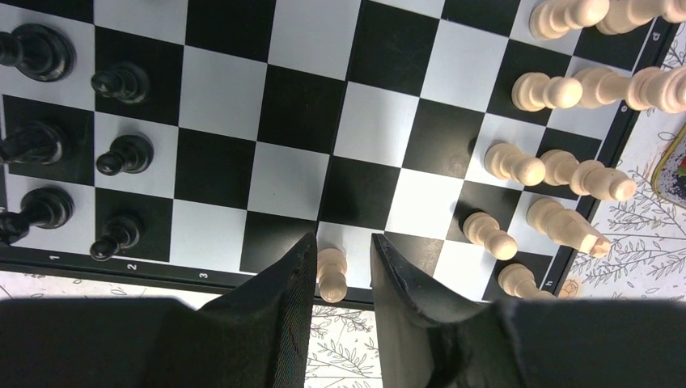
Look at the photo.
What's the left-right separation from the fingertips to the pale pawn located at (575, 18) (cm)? My estimate is 8.4cm to the right.
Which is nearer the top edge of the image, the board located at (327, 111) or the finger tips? The board located at (327, 111) is closer to the top edge than the finger tips.
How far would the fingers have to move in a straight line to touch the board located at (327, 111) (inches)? It measures 2.2in.
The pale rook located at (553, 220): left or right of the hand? Right, I think.
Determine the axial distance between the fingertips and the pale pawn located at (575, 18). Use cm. I'd say 4.9cm.
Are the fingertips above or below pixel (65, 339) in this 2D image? The fingertips appear above pixel (65, 339) in the 2D image.
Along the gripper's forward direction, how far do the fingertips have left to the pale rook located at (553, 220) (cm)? Looks like 1.2cm.
